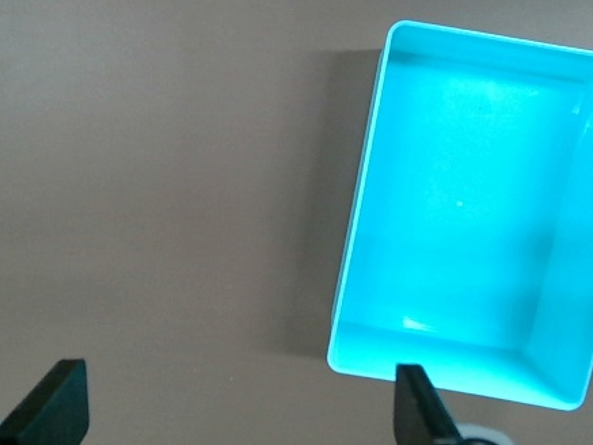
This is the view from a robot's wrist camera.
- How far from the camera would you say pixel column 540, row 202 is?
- roughly 22.3 inches
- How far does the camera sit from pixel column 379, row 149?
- roughly 21.9 inches
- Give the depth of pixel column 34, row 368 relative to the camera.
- roughly 24.0 inches
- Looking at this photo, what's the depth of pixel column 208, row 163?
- roughly 22.1 inches
